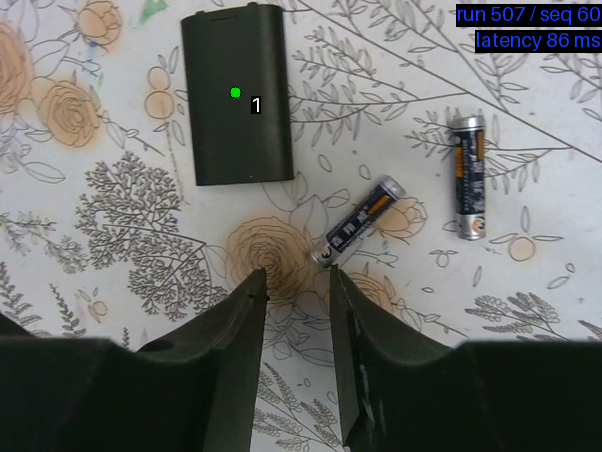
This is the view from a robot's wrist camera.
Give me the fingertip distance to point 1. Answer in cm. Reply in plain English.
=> Estimated at 7.4 cm.
